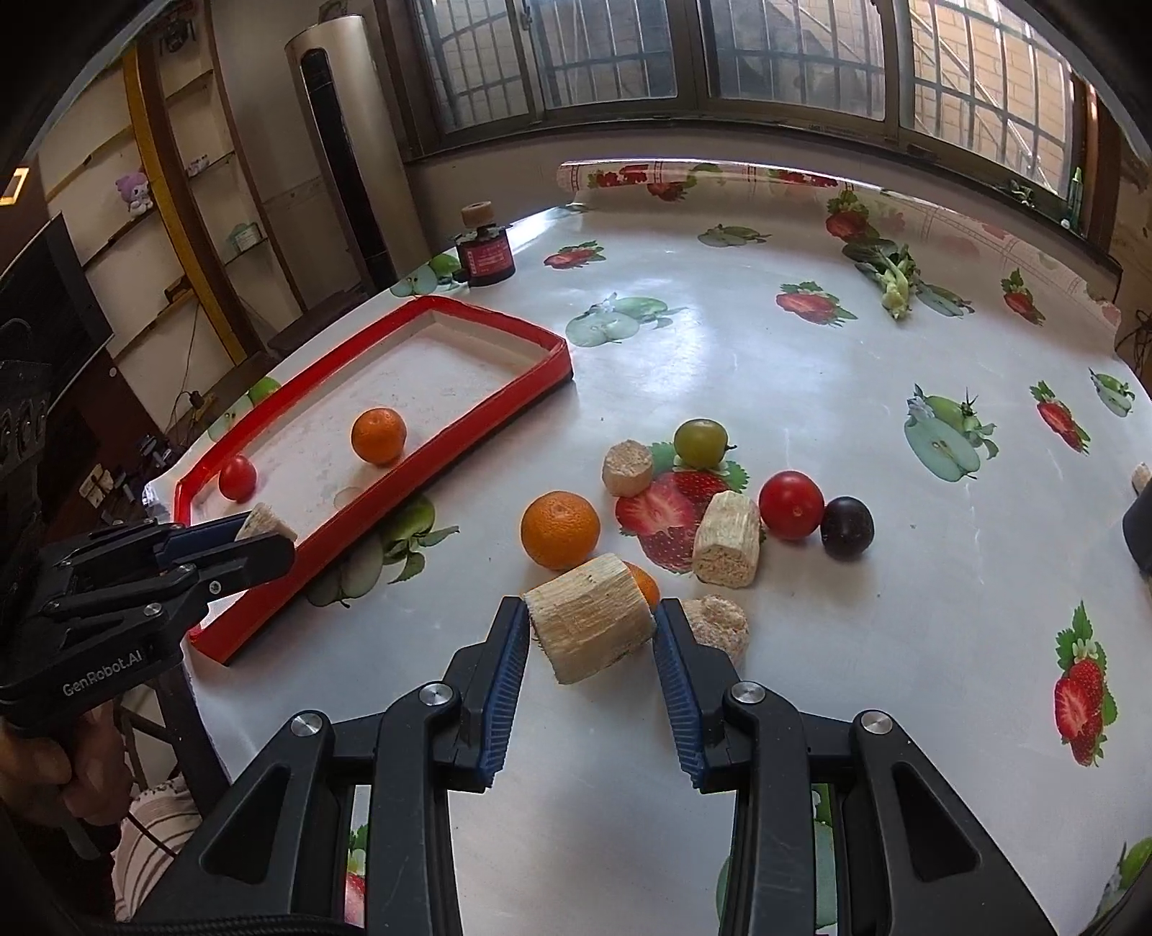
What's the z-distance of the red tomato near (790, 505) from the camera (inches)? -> 7.0 inches
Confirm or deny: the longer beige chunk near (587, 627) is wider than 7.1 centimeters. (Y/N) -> N
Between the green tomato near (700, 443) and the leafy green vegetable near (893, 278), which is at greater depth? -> the leafy green vegetable
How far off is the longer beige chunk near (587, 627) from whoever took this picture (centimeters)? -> 10.8 centimeters
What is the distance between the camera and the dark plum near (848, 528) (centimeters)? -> 17.1 centimeters
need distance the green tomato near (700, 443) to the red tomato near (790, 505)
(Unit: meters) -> 0.059 meters
